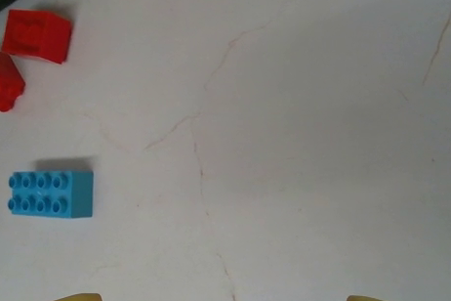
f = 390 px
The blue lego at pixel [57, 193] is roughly 3.0 centimetres across.
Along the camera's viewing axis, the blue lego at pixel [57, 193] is 25.6 centimetres out.
